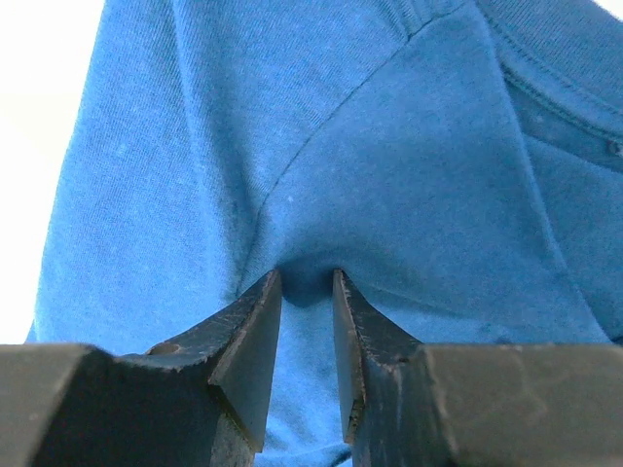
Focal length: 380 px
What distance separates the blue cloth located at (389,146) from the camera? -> 121 millimeters.
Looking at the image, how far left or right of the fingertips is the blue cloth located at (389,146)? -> 27 millimeters right.
